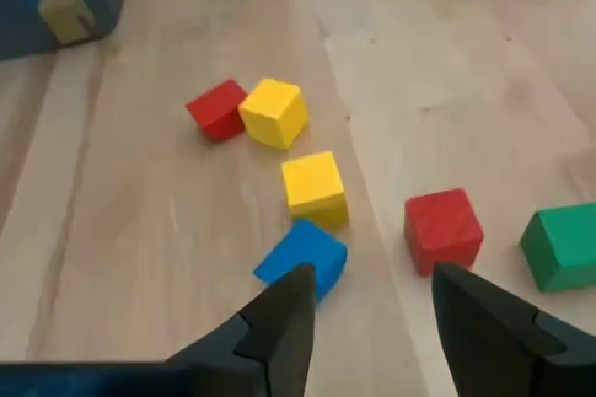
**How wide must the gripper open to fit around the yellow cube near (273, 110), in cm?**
3.8

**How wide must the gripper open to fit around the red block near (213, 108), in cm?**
3.5

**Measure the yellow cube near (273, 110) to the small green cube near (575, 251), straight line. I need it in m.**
0.176

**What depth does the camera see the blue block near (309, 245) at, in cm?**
19.7

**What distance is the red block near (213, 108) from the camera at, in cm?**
26.3

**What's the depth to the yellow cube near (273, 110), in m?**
0.242

